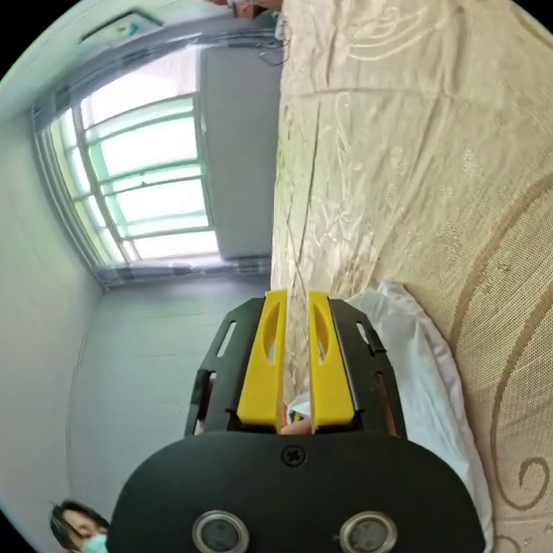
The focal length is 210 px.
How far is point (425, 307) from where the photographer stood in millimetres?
220

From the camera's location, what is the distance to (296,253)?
103.9 cm

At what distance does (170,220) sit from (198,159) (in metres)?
1.188

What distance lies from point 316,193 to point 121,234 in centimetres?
380.8

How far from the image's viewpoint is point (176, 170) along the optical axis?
2.487m

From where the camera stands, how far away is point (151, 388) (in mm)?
2380

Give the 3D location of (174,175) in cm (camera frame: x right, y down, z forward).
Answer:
(-143.0, -142.4, 254.8)

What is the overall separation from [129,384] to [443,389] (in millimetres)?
3574

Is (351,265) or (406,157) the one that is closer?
(406,157)

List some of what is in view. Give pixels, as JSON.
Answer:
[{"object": "white t-shirt", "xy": [422, 398]}, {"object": "window", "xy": [143, 178]}, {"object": "patterned beige bedspread", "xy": [473, 165]}, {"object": "person", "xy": [88, 537]}]

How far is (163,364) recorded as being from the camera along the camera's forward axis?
2.640 metres

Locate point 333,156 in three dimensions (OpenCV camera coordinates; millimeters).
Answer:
(143, -325, 491)

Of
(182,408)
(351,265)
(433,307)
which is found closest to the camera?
(433,307)

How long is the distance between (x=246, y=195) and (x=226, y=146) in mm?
704

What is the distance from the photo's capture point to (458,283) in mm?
167

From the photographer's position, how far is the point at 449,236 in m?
0.180

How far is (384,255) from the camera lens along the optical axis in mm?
317

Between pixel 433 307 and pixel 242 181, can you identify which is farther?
pixel 242 181
